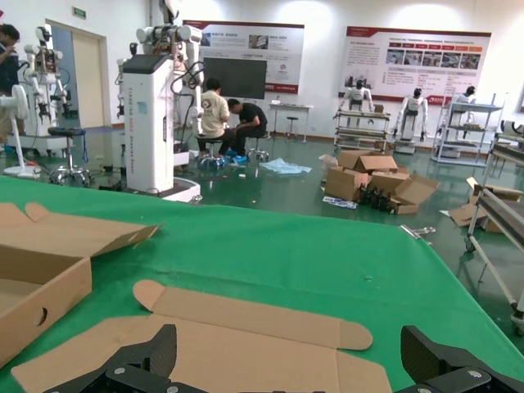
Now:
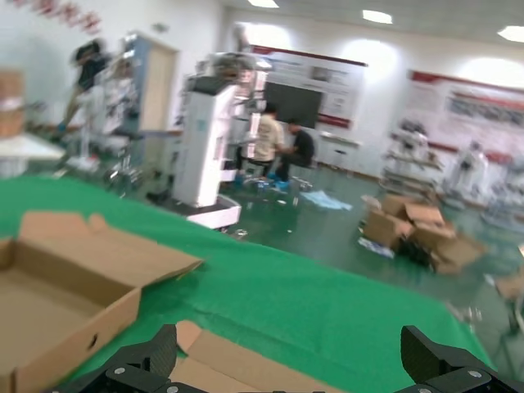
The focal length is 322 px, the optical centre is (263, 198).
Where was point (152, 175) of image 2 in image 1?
[103, 171]
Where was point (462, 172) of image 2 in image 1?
[409, 119]
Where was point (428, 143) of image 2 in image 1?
[374, 96]
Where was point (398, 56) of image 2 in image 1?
[333, 14]
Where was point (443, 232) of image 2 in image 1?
[398, 176]
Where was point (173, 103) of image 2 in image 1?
[110, 94]
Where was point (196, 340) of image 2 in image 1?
[159, 297]
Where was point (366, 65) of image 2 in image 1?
[303, 26]
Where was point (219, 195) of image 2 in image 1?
[177, 177]
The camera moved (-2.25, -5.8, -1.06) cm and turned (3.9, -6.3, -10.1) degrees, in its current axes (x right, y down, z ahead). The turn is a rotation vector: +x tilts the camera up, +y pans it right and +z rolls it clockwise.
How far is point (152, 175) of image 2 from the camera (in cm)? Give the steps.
Same point in image 1: (103, 171)
Lens distortion: small
Without the rotation = (103, 171) rotated by (-3.9, 6.3, 10.1) degrees = (151, 170)
Disparity in y = 170 - 175 = -5 px, too small to triangulate
Estimated depth ~ 407.9 cm
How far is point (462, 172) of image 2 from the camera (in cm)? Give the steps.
Same point in image 1: (409, 119)
Lens distortion: small
Without the rotation = (409, 119) rotated by (-3.9, 6.3, 10.1) degrees = (462, 169)
Disparity in y = 169 - 172 = -3 px, too small to triangulate
Estimated depth ~ 581.1 cm
